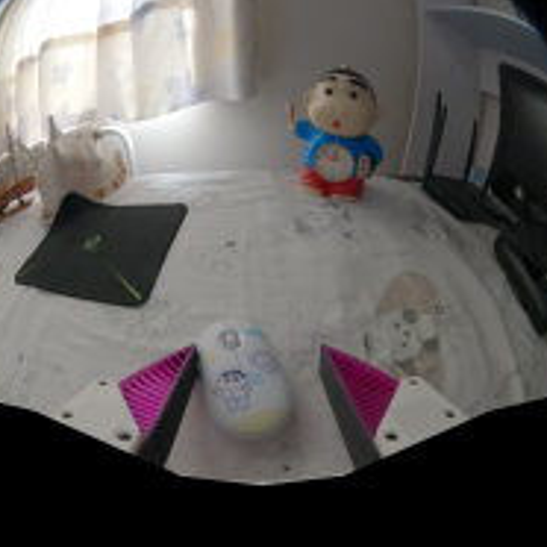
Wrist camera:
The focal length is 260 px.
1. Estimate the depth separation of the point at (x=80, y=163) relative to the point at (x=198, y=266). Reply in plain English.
Just about 4.2 cm.
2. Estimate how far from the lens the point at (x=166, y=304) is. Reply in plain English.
Somewhere near 23.7 cm.
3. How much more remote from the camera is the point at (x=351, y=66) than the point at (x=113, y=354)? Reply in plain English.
Approximately 30.3 cm.
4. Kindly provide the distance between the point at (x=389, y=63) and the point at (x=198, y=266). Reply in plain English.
71.6 cm
